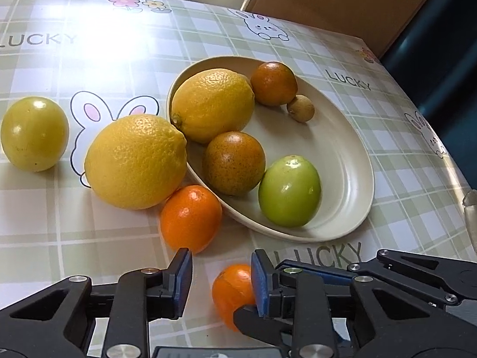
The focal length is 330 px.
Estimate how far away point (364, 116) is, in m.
0.391
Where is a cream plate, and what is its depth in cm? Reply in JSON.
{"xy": [358, 164], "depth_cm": 29.3}
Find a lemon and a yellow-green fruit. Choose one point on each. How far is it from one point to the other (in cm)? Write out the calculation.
Lemon: at (135, 162), depth ≈ 16.7 cm
Yellow-green fruit: at (34, 133), depth ≈ 16.7 cm
Offset in the image plane ≈ 6.5 cm
Depth offset = 16.7 - 16.7 = 0.0 cm
Distance = sqrt(offset in the image plane^2 + depth offset^2) = sqrt(6.5^2 + 0.0^2) = 6.5 cm
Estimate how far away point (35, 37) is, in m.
0.261
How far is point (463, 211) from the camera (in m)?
0.361
